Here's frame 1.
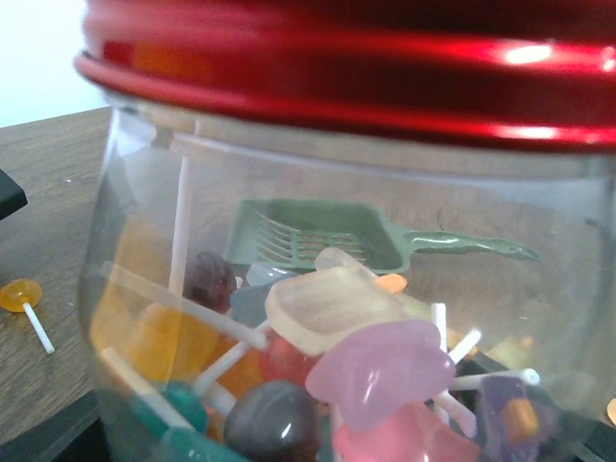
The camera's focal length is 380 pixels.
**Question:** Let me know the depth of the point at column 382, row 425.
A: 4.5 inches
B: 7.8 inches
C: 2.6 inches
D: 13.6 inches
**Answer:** C

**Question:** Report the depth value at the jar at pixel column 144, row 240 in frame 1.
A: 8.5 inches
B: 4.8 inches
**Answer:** A

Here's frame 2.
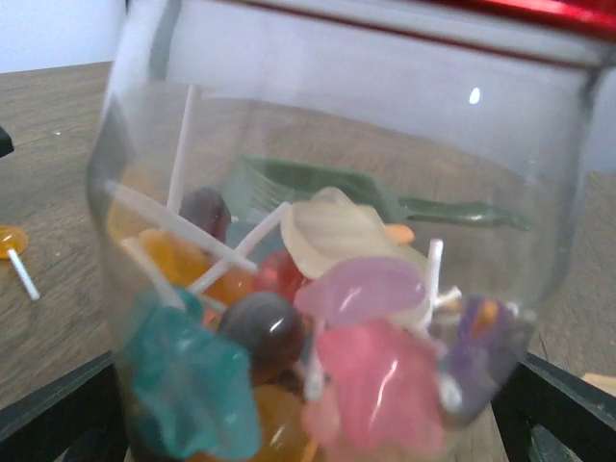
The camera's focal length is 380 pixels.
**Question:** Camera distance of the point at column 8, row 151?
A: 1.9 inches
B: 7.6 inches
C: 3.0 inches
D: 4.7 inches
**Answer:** B

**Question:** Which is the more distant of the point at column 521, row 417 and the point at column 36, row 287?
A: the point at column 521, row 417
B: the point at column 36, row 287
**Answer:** B

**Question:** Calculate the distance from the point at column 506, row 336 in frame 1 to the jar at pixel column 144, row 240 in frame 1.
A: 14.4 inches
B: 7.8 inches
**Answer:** B

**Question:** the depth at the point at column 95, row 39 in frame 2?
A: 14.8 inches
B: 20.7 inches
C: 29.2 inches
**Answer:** B

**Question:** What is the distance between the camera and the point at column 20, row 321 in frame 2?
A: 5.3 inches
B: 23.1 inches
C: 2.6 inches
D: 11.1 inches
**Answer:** A

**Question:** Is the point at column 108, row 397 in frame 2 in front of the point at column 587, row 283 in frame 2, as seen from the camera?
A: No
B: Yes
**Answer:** B

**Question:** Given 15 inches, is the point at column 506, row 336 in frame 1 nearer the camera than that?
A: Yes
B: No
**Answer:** A

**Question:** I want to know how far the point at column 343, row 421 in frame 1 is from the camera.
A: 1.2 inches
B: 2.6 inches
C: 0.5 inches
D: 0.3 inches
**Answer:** B

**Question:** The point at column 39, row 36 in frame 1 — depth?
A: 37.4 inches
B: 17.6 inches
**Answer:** B

